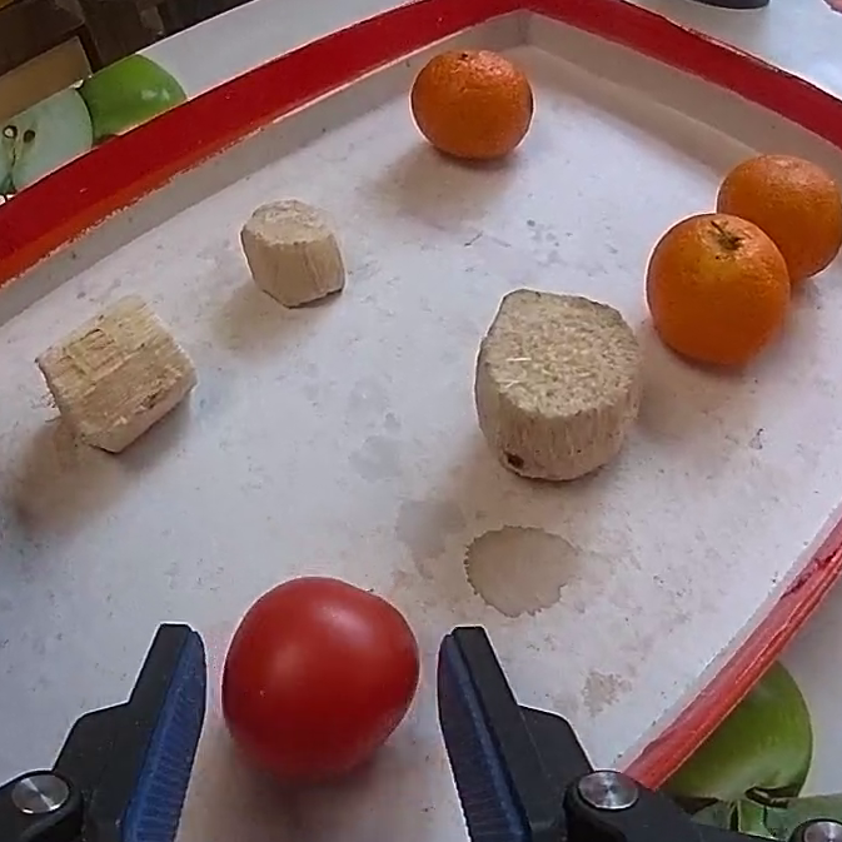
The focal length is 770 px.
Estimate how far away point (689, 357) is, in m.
0.166
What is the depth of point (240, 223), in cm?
22.2
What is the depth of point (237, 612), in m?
0.151
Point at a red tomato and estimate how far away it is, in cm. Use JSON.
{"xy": [319, 662], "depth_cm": 11.1}
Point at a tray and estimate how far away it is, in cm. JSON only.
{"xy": [327, 448], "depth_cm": 17.0}
